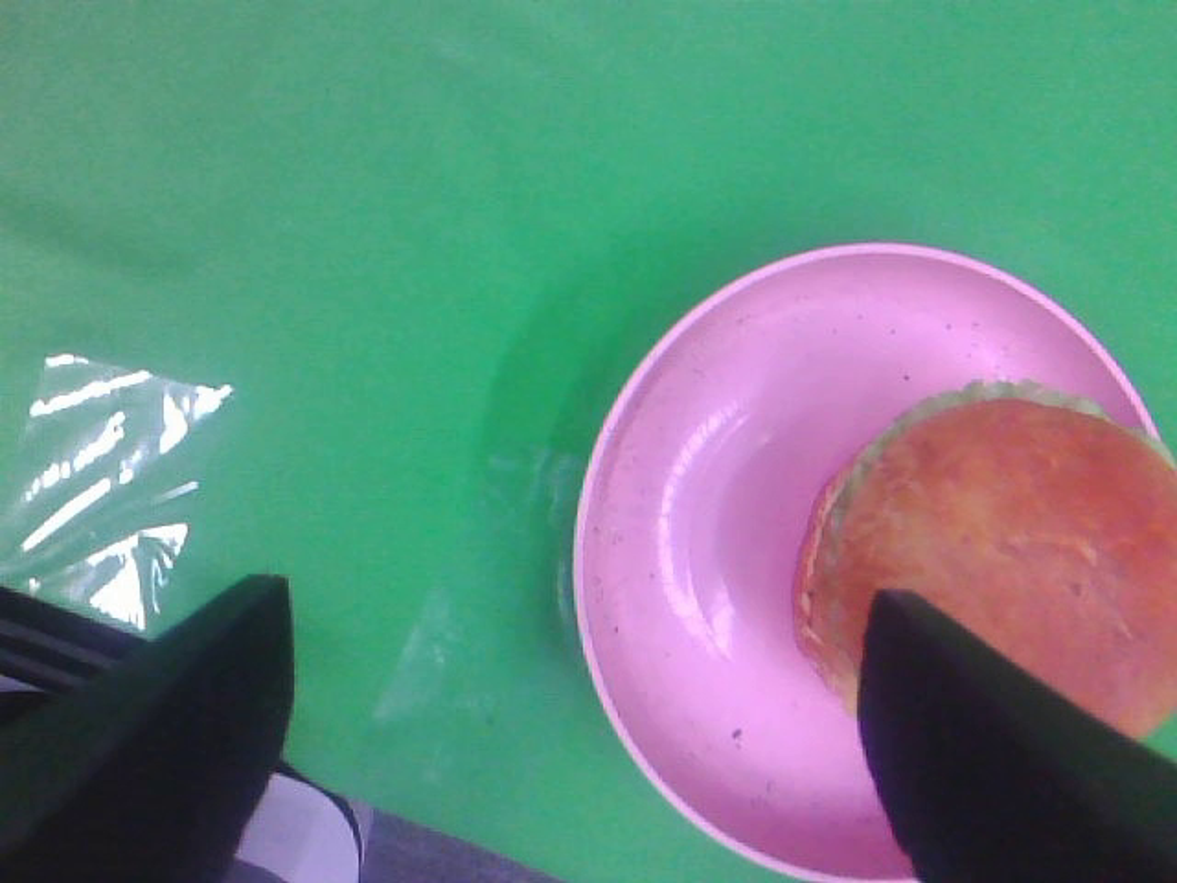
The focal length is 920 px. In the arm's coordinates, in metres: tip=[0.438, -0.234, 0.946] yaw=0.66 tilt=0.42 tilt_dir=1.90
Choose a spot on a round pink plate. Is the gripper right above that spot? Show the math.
Round pink plate: at (718, 497)
Where the gripper would land: (493, 516)
Error right in the picture ≈ 0.078 m
Error up in the picture ≈ 0.007 m
Picture right, in the arm's axes = (cos(yaw), sin(yaw)) = (cos(0.66), sin(0.66)) = (0.790, 0.613)
Picture up, in the arm's axes = (-sin(yaw), cos(yaw)) = (-0.613, 0.790)
Move = error right · picture right + error up · picture up = 0.078 · (0.790, 0.613) + 0.007 · (-0.613, 0.790) = (0.057, 0.053) m
New position = tip + move = (0.438, -0.234) + (0.057, 0.053) = (0.495, -0.181) m
Length of the move = √(0.057² + 0.053²) = 0.078 m
Lined up (within 0.02 m)? 0.078 ≥ 0.02, so no
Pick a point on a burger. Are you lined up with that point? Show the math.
Burger: at (1003, 543)
Where the gripper would land: (493, 516)
Error right in the picture ≈ 0.120 m
Error up in the picture ≈ 0.002 m
Picture right, in the arm's axes = (cos(yaw), sin(yaw)) = (cos(0.66), sin(0.66)) = (0.790, 0.613)
Picture up, in the arm's axes = (-sin(yaw), cos(yaw)) = (-0.613, 0.790)
Move = error right · picture right + error up · picture up = 0.120 · (0.790, 0.613) + 0.002 · (-0.613, 0.790) = (0.094, 0.075) m
New position = tip + move = (0.438, -0.234) + (0.094, 0.075) = (0.532, -0.159) m
Length of the move = √(0.094² + 0.075²) = 0.120 m
Lined up (within 0.02 m)? 0.120 ≥ 0.02, so no
